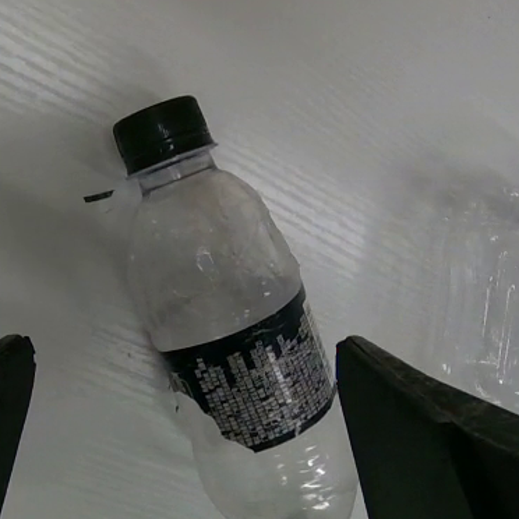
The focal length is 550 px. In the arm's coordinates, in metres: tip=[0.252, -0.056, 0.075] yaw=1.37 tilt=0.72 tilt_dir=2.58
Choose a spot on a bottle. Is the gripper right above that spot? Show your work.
Bottle: pixel (216, 286)
Going straight down, the gripper lands at: (167, 326)
Offset right in the image ~ 0.015 m
Offset up in the image ~ 0.013 m
Image right, in the arm's axes = (cos(yaw), sin(yaw)) = (cos(1.37), sin(1.37)) = (0.199, 0.980)
Image up, in the arm's axes = (-sin(yaw), cos(yaw)) = (-0.980, 0.199)
Move = offset right * image right + offset up * image up = 0.015 * (0.199, 0.980) + 0.013 * (-0.980, 0.199) = (-0.010, 0.017) m
Goal = tip + move = (0.252, -0.056) + (-0.010, 0.017) = (0.242, -0.039) m
Distance to move = sqrt((-0.010)**2 + 0.017**2) = 0.01972 m
Lined up (within 0.02 m)? 0.01972 < 0.02, so yes
